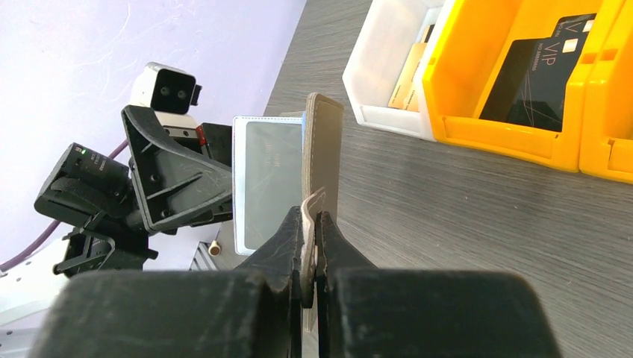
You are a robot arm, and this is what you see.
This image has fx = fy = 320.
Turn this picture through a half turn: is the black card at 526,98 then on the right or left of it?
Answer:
left
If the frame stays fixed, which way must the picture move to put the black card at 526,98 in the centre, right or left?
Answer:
left
